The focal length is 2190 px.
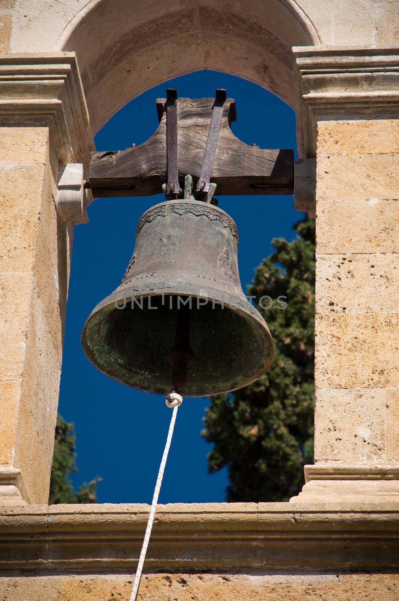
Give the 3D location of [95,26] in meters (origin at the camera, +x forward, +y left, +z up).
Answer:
(10.78, 0.51, 1.35)

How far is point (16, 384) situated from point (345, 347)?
1.31 m

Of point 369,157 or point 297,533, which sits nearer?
point 297,533

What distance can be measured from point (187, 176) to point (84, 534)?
2864 millimetres

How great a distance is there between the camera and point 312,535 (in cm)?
742

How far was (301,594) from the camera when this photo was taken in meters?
7.28

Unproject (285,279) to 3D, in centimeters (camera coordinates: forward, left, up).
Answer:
(2570, -101, 24)

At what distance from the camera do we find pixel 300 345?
24.2 meters

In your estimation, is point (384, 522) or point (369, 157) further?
point (369, 157)

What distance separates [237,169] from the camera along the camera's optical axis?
10.2m

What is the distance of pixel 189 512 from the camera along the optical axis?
294 inches

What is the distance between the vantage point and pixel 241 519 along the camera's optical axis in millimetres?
7430

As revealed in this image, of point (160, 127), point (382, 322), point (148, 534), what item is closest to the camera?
point (148, 534)

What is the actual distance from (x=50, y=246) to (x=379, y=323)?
6.15 feet

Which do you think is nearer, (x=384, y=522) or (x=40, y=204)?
(x=384, y=522)

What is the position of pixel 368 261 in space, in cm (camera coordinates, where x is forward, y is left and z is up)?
(895, -69, 16)

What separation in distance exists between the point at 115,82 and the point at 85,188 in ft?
3.85

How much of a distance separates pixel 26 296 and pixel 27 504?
1234 mm

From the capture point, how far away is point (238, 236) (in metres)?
9.83

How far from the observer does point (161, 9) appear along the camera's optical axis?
1120 cm

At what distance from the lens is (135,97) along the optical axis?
12195 millimetres

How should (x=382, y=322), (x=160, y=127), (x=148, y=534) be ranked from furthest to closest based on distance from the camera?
(x=160, y=127), (x=382, y=322), (x=148, y=534)

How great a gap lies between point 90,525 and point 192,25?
4.48 m
